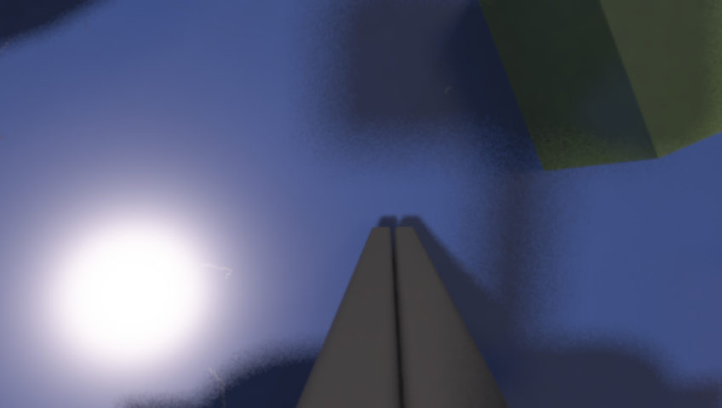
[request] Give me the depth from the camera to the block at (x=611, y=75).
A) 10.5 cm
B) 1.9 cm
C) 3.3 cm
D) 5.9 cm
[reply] A
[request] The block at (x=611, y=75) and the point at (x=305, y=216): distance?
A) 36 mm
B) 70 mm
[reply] B
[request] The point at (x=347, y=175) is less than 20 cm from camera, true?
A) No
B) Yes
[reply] B
